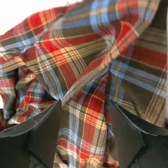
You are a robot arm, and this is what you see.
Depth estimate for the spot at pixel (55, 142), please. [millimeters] 120
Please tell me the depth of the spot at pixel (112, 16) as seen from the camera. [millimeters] 118
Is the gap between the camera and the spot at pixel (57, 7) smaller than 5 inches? No
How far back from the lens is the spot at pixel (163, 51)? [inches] 6.2
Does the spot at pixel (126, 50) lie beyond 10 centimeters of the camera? Yes
